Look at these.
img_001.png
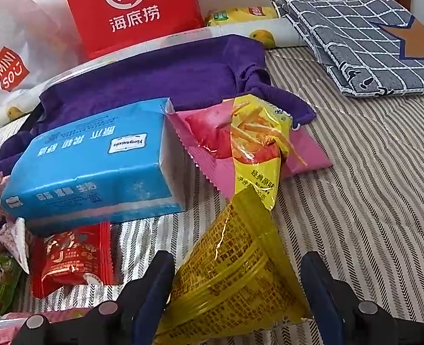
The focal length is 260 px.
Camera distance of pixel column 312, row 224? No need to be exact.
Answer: 16 cm
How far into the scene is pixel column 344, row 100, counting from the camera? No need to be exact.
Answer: 26 cm
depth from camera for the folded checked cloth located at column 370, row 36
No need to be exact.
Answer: 31 cm
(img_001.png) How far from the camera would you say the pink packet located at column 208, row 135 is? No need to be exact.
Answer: 17 cm
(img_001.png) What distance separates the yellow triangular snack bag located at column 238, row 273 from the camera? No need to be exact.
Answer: 9 cm
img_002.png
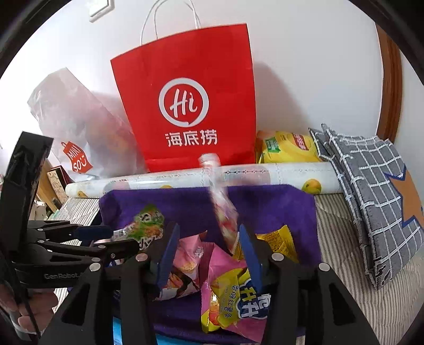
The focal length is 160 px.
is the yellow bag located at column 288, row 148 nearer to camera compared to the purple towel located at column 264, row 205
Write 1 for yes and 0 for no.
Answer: 0
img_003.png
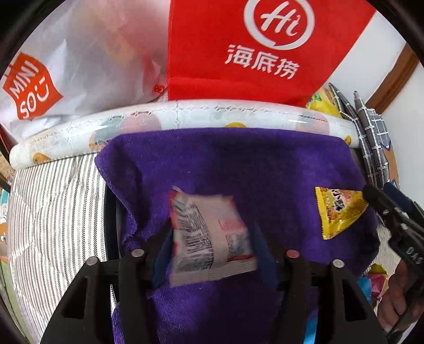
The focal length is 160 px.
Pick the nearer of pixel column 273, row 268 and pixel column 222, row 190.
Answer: Pixel column 273, row 268
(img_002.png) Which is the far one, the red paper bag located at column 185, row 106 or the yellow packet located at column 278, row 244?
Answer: The red paper bag
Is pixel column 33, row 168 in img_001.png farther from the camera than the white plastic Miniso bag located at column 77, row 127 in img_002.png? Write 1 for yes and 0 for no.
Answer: 0
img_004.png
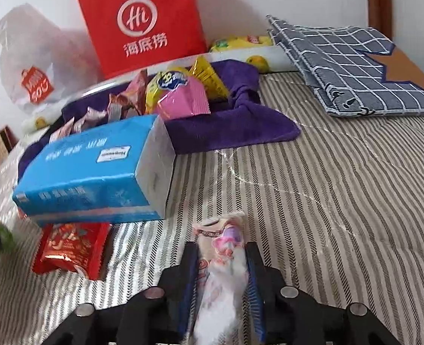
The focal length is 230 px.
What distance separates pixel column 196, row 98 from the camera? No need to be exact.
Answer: 22 cm
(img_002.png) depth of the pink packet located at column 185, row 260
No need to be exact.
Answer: 14 cm
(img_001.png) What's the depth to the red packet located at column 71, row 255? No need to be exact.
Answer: 16 cm
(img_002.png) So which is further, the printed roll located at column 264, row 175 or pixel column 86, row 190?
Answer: Pixel column 86, row 190
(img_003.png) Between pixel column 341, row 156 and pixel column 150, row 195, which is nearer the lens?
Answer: Pixel column 150, row 195
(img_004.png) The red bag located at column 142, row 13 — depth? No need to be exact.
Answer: 35 cm
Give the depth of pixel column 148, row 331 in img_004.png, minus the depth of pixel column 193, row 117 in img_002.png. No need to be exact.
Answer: -19 cm
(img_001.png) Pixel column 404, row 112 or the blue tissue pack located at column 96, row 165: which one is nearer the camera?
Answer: The blue tissue pack located at column 96, row 165
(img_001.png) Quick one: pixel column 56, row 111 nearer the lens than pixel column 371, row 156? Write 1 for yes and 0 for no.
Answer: 0
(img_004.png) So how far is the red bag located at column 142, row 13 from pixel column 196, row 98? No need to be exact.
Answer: 30 cm
